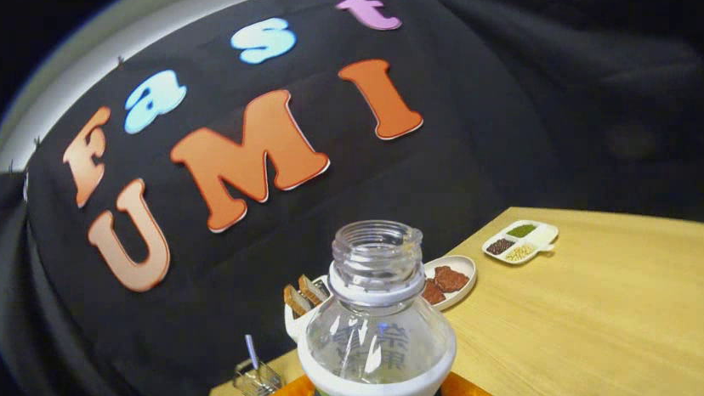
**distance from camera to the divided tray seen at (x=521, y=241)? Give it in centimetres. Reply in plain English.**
I'd estimate 51.2 cm.

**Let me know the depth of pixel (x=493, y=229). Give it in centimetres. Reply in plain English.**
67.8 cm or so.

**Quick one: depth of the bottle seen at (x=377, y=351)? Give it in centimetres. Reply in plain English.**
Roughly 7.7 cm.

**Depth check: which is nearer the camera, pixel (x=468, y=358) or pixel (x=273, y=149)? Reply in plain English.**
pixel (x=468, y=358)

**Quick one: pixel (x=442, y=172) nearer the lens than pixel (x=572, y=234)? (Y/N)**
N.

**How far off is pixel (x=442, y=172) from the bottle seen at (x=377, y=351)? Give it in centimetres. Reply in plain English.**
Looks like 76.4 cm.

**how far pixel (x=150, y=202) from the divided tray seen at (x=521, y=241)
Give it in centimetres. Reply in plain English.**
~91.2 cm

